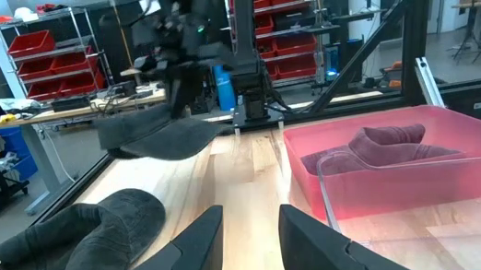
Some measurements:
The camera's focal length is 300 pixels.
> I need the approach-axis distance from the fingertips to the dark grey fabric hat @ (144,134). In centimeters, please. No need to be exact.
32 cm.
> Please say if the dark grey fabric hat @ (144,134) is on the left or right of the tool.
Left.
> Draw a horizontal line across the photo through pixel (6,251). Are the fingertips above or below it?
Above.
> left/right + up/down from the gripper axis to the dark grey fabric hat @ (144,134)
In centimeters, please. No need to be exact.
13 cm left and 4 cm down.
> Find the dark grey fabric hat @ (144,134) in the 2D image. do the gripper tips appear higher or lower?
Lower.
